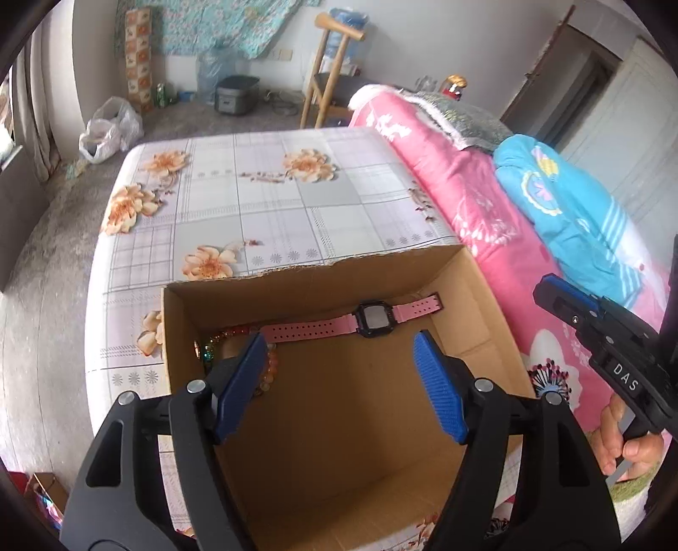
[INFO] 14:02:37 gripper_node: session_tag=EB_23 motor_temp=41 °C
Along the viewing direction, how far away is the spot at pixel x=235, y=93? Answer: about 114 centimeters
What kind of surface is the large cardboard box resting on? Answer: A table-like surface with a floral checked cover
Estimate the distance from the camera to pixel x=129, y=204. Answer: about 30 centimeters
Work out how far the pink quilt at pixel x=466, y=191 is from the camera's viewpoint. Answer: about 47 centimeters
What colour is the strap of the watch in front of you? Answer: Pink
Could you check if the spot at pixel x=254, y=204 is closer to the camera than 17 centimeters? Answer: no
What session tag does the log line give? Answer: The session tag is EB_23.
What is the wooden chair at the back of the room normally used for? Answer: It is normally used for sitting on.
